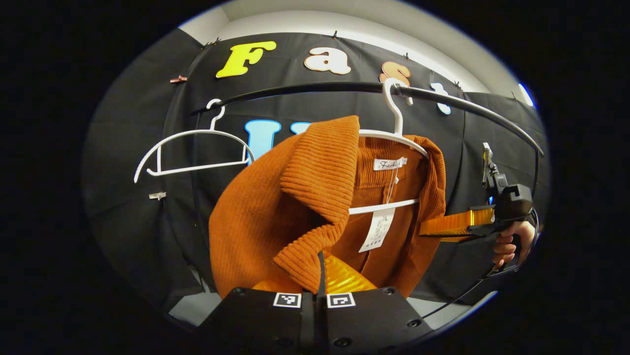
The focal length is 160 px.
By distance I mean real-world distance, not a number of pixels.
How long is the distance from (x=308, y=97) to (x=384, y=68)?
50.4 centimetres

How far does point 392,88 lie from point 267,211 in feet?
0.712

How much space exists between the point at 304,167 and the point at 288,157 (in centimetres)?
2.0

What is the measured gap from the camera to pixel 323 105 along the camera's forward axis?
2.103ft

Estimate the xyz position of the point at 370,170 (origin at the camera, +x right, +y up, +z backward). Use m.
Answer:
(0.068, 0.014, -0.181)

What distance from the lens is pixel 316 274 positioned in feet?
0.270

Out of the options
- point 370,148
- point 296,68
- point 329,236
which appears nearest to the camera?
point 329,236

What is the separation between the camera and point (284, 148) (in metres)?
0.124

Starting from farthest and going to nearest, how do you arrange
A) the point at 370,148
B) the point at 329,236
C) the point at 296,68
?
the point at 296,68
the point at 370,148
the point at 329,236

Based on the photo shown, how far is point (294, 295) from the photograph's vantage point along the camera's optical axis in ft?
0.206

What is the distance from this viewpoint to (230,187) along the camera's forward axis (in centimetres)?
11.9

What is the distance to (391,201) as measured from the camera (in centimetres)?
20.3

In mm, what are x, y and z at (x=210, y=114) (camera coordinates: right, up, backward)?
(-499, 358, -573)

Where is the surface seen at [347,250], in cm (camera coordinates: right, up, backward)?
(5.0, -12.0, -21.2)

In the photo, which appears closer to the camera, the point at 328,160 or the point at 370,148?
the point at 328,160

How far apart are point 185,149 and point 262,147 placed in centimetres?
45.3

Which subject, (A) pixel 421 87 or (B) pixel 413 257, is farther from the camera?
(A) pixel 421 87

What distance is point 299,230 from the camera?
0.126m

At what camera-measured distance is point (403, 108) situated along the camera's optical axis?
0.657 m

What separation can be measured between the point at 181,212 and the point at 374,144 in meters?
1.038

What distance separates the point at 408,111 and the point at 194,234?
58.88 inches

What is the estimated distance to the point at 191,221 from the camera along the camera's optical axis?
0.698 m

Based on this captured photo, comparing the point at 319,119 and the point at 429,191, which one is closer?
the point at 429,191
